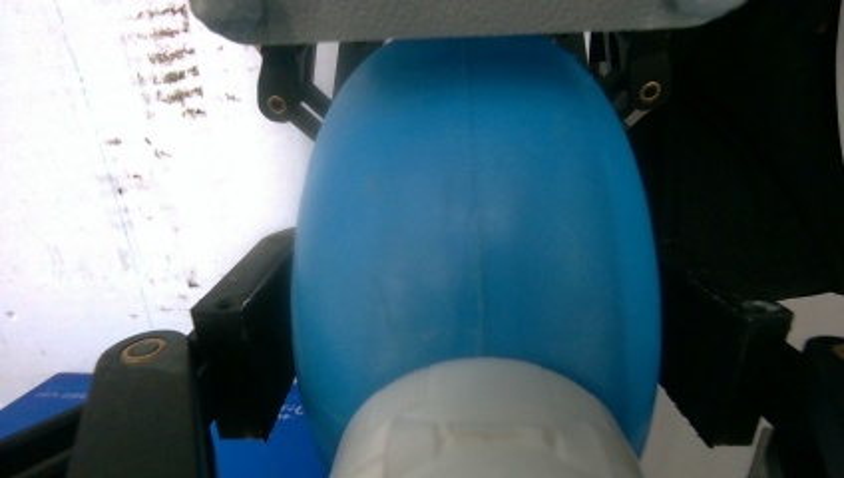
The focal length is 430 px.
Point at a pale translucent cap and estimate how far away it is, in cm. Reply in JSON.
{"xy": [478, 417], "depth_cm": 5.0}
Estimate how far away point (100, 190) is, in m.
0.284
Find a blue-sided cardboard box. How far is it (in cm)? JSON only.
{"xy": [283, 457], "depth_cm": 25.2}
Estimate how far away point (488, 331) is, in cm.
6.1
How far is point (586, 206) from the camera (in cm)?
6.4
